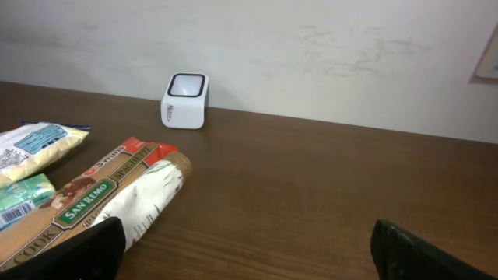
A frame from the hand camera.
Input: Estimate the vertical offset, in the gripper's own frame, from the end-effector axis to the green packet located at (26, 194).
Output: 11.3 cm down
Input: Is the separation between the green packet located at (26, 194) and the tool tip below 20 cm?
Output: No
